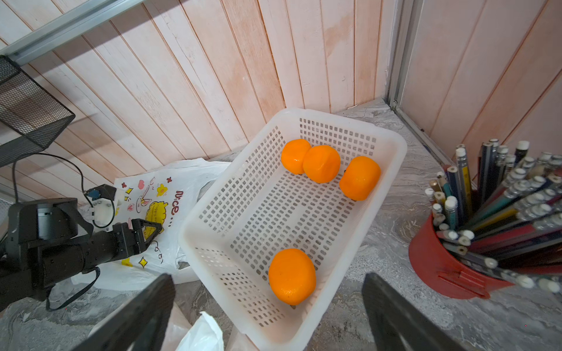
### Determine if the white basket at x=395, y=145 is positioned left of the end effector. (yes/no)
No

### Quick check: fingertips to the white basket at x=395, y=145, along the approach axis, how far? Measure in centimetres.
That'd be 23.6 cm.

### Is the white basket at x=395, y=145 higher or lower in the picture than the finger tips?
In the picture, the white basket at x=395, y=145 appears higher than the finger tips.

